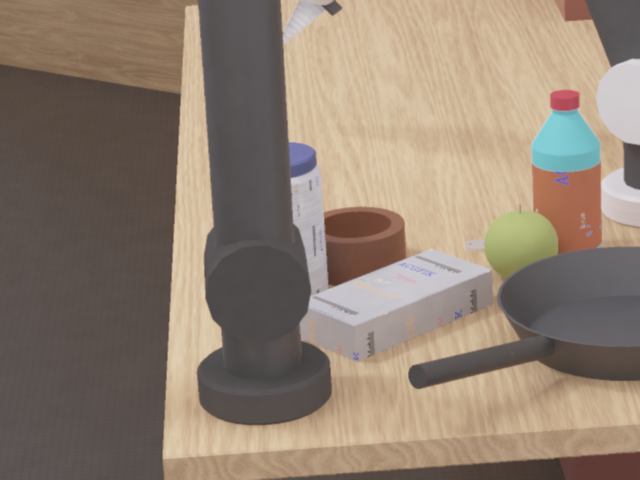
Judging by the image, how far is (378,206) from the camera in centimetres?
251.3

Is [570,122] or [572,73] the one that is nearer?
[570,122]

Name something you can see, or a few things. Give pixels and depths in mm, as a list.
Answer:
- box (396, 304): 2158 mm

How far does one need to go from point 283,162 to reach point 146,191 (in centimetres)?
292.6

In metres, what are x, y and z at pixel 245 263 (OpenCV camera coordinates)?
(-0.064, 0.020, 1.968)

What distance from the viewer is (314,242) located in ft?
7.34

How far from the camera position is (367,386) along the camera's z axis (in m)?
2.08

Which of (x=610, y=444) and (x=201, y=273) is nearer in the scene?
(x=610, y=444)

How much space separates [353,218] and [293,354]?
365mm

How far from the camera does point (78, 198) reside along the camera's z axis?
4.86m

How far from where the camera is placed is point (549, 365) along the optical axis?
2.09 meters

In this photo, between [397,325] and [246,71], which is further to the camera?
[397,325]

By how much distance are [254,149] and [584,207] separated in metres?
0.48

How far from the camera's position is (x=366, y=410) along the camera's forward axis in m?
2.03

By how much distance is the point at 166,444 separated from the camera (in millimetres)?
1994

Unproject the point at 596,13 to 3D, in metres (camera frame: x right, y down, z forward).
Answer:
(0.289, -0.237, 2.374)

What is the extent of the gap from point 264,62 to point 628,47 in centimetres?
57.5

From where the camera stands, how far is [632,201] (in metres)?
2.39
